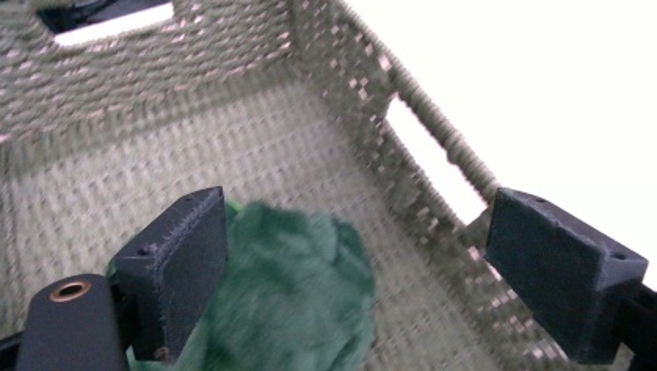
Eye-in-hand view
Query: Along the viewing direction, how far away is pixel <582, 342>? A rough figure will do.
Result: roughly 7 centimeters
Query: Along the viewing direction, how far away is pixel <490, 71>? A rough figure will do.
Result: roughly 34 centimeters
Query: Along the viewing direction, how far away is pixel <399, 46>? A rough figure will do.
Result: roughly 35 centimeters
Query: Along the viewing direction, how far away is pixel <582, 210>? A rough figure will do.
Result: roughly 27 centimeters
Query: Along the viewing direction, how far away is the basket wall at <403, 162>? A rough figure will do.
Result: roughly 21 centimeters
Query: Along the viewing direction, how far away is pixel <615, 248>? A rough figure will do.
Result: roughly 7 centimeters
